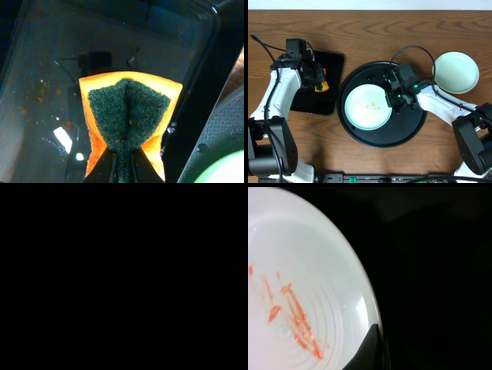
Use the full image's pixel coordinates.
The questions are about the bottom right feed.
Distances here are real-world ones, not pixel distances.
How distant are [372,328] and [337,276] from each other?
0.04 meters

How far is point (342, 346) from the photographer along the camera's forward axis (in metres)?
0.11

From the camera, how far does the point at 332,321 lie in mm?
105

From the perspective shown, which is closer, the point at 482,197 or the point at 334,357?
the point at 482,197

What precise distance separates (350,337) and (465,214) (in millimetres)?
100

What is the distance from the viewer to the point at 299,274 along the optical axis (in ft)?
0.35

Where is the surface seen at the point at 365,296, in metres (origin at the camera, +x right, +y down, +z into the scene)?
(-0.003, 0.011, 0.105)

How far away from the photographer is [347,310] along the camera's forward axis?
10.5 cm

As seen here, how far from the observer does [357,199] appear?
0.11 metres

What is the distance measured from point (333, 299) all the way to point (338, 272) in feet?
0.06

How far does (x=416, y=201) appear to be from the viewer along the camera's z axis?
0.10 meters

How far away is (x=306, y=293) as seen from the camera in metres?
0.11

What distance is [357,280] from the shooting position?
10.5 cm

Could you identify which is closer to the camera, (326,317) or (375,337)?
(375,337)

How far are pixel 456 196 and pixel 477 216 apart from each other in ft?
0.05

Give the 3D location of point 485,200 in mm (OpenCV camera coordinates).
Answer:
(61, -42, 83)

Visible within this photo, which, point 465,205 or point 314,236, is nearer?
point 465,205
